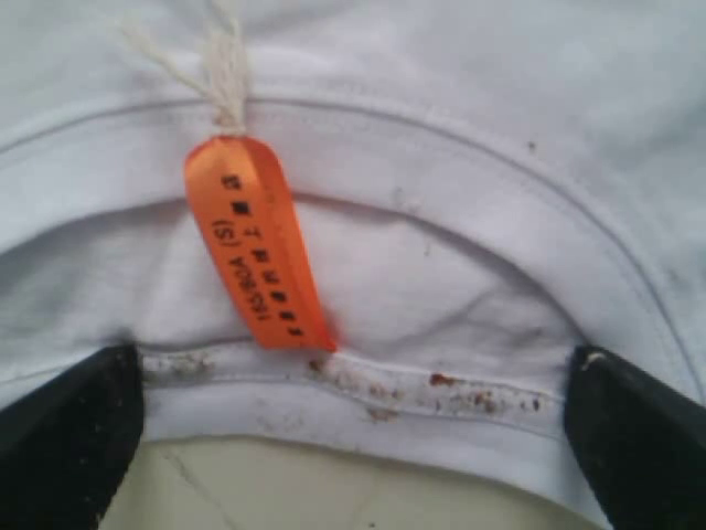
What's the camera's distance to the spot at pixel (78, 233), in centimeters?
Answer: 11.3 centimeters
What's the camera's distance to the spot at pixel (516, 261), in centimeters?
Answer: 11.0 centimeters
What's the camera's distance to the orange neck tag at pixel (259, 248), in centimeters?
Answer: 9.8 centimeters
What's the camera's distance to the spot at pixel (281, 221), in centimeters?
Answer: 9.8 centimeters
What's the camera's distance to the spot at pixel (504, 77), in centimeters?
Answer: 10.3 centimeters
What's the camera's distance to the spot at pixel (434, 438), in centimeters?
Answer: 12.6 centimeters
